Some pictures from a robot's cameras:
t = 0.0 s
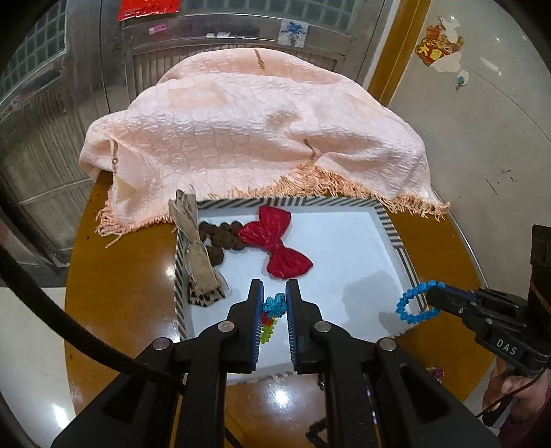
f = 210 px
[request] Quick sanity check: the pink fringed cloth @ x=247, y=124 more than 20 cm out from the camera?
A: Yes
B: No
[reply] A
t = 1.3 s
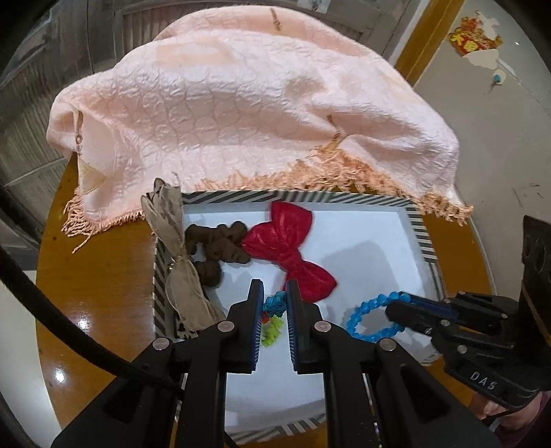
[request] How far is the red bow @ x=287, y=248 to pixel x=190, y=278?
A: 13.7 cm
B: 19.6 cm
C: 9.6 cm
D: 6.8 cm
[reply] C
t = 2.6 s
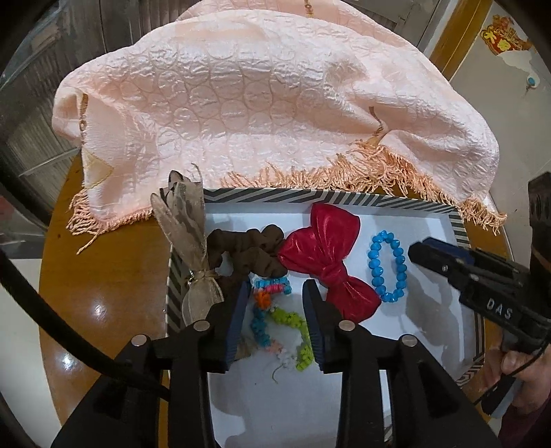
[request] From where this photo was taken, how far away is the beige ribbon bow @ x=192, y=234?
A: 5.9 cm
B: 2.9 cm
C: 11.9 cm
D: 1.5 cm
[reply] C
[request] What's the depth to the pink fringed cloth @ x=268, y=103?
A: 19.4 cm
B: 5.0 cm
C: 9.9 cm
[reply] A
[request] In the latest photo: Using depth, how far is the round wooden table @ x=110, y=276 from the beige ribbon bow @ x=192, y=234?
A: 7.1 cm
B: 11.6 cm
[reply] B
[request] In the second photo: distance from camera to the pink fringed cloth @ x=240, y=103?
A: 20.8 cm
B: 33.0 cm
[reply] A
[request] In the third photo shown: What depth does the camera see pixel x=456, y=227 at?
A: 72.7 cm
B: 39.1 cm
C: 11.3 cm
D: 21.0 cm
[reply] D
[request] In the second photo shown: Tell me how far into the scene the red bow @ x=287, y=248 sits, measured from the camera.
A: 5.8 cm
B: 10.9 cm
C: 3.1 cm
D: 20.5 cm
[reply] D
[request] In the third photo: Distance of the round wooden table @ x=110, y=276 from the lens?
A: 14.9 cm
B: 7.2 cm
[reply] A
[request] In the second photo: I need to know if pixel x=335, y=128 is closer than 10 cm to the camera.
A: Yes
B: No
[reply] B
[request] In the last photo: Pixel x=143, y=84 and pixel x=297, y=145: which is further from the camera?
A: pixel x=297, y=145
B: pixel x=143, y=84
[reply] A
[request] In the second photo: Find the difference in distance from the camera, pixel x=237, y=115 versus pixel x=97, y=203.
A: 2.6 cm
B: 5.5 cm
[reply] B
